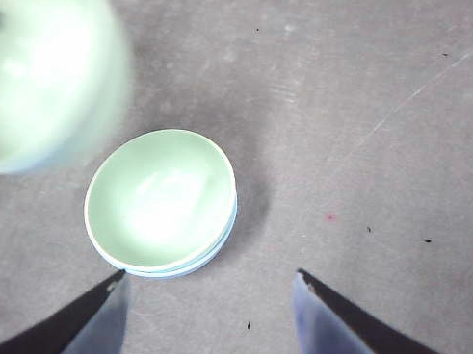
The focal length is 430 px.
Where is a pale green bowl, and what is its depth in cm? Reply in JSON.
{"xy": [161, 195], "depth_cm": 43.8}
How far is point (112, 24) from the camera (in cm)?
25.9
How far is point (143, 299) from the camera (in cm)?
39.9
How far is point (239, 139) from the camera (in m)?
0.473
